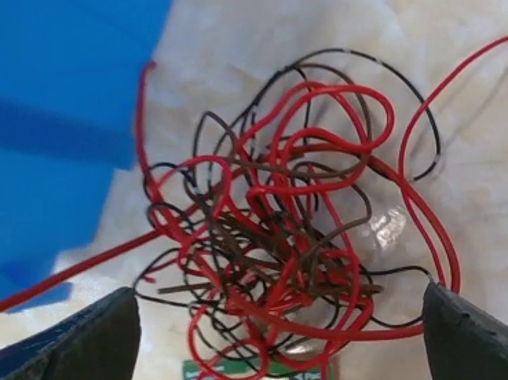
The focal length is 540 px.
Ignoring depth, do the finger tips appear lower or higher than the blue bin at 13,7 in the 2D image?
The finger tips are lower in the 2D image.

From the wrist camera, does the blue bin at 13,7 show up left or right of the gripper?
I'd say left.

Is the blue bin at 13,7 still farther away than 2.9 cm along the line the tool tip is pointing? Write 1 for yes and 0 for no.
1

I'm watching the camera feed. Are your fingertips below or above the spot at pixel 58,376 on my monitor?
In the photo, the fingertips are above the spot at pixel 58,376.

